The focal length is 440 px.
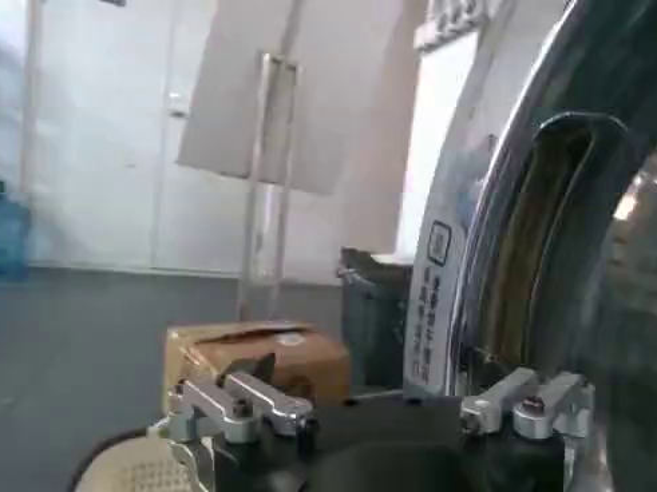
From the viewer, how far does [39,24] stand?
268.1 cm

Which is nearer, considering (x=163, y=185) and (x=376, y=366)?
(x=376, y=366)

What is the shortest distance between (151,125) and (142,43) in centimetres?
49.3

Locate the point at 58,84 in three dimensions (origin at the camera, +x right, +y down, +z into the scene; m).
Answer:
(-1.618, -0.966, 2.756)

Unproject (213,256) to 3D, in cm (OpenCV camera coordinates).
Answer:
(-80.2, 7.2, 316.7)

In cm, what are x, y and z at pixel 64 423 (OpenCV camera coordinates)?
(-60.8, 41.0, 104.5)

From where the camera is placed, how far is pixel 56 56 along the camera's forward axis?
8.954 feet

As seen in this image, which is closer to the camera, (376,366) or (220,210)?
(376,366)

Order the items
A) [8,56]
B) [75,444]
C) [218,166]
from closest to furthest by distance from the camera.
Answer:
[75,444]
[218,166]
[8,56]

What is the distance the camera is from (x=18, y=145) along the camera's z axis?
107.28 inches

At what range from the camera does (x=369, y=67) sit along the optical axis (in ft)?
4.68

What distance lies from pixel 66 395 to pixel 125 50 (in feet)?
7.75

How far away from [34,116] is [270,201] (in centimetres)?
148.0

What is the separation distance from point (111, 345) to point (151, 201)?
5.252 ft

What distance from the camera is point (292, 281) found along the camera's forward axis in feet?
10.38

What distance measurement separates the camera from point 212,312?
7.298 ft

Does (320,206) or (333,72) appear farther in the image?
(320,206)

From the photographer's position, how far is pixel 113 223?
2965mm

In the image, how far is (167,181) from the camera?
9.885ft

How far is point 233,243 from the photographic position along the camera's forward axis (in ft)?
10.47

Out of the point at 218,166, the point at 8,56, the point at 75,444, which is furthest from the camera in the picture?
the point at 8,56

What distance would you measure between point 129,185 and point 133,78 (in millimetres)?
668

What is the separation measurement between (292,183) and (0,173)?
88.45 inches
